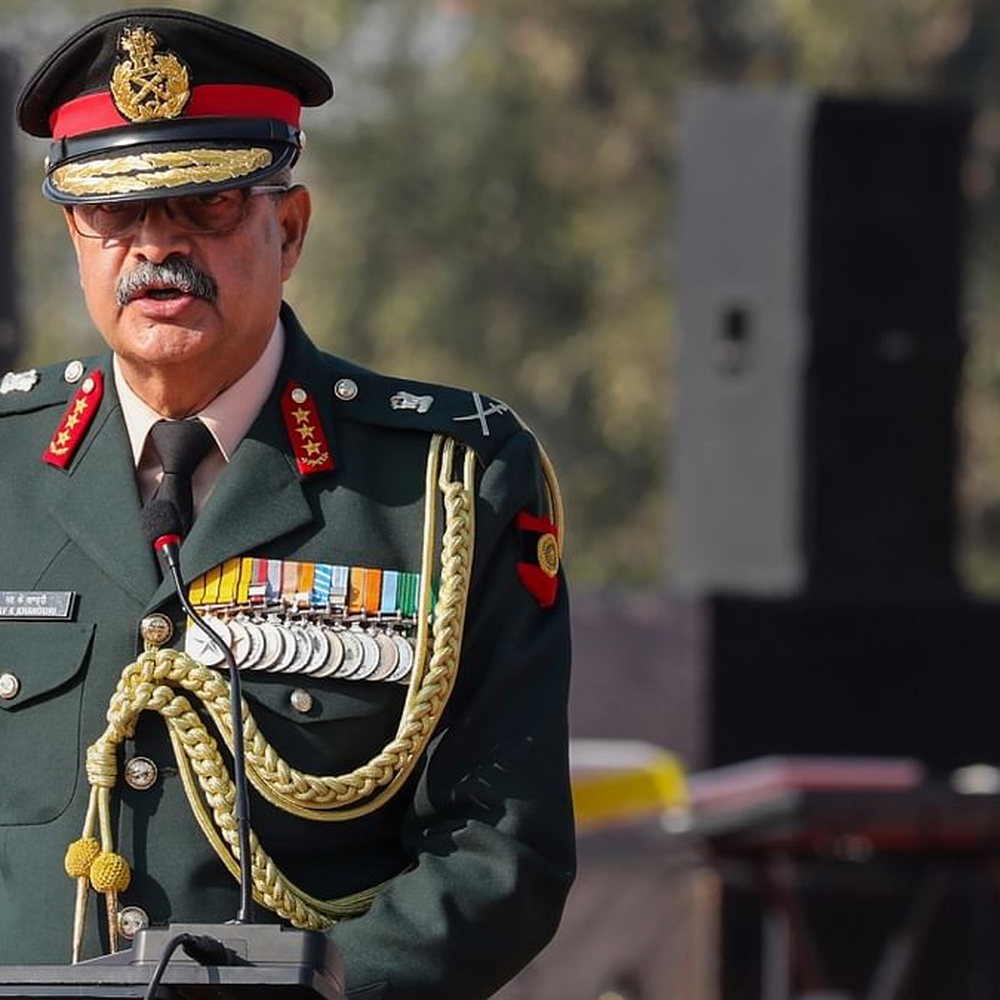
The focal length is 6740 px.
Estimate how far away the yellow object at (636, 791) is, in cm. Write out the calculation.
Opposite edges: (571, 783), (688, 784)
Actual span ≈ 32.2 cm
Apparent span = √((688 - 571)² + (784 - 783)²) = 117 px
Distance = focal length · actual span / apparent span = 6740 · 32.2 / 117 = 1854.9 cm
